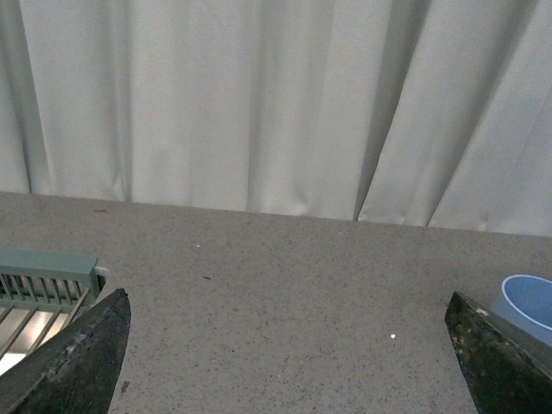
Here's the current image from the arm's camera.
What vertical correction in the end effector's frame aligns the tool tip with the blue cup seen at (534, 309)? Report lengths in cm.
You'd move 20.5 centimetres down.
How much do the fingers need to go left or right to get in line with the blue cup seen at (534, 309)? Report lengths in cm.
29.9 centimetres to the right, approximately.
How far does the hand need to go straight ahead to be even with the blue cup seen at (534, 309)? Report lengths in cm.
Approximately 23.3 centimetres.
